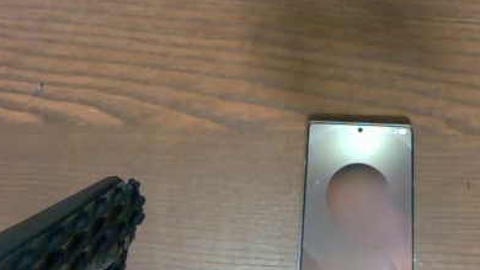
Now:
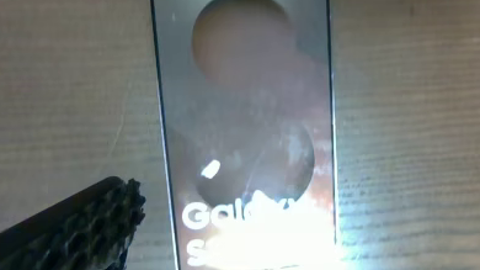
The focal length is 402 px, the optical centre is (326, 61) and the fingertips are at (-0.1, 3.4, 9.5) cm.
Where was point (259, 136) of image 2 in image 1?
[362, 264]
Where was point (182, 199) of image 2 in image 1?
out of view
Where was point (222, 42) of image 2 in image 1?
[344, 195]
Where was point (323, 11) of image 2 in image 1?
[409, 180]
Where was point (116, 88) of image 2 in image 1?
[273, 219]
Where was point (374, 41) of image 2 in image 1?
[443, 204]
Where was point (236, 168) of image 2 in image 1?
out of view
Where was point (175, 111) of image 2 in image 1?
[310, 239]
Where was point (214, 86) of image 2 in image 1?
[337, 225]
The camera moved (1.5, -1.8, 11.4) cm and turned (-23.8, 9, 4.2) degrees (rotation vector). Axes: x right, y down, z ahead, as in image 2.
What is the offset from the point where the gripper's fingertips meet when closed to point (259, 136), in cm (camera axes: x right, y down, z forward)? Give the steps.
Match in image 1: (362, 264)
Lens distortion: small
Without the rotation = (362, 264) rotated by (23.8, -9, -4.2) degrees = (305, 81)
Parallax in y = 81 − 136 = -55 px
Pixels from centre = 81 − 61 = 20 px
Depth = (focal length × move down − pixels from centre × move ahead) ÷ parallax = (402 × (-1.8) − 20 × 11.4) ÷ (-55) = (-723.6 − 228) ÷ (-55) = -951.6 ÷ (-55) = 17.3 cm
Right of the camera = (x − centre x) × depth ÷ focal length = (259 − 326) × 17.3 ÷ 402 = -2.9 cm
Down from the camera = (y − centre y) × depth ÷ focal length = (136 − 61) × 17.3 ÷ 402 = 3.2 cm
From the fingertips = (right, down, depth) − fingertips = (-2.9, 3.2, 17.3) − (-0.1, 3.4, 9.5) = (-2.8, -0.2, 7.8) cm
Would the fingertips close on that exact spot? no
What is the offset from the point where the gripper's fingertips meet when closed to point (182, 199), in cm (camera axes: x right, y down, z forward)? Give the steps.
Match in image 1: out of view, so can't triangulate
Estimated depth ≈ 17.8 cm
Right of the camera = (x − centre x) × depth ÷ focal length = (182 − 326) × 17.8 ÷ 402 = -6.4 cm
Down from the camera = (y − centre y) × depth ÷ focal length = (199 − 61) × 17.8 ÷ 402 = 6.1 cm
From the fingertips = (right, down, depth) − fingertips = (-6.4, 6.1, 17.8) − (-0.1, 3.4, 9.5) = (-6.3, 2.7, 8.3) cm
Would the fingertips close on that exact spot? no
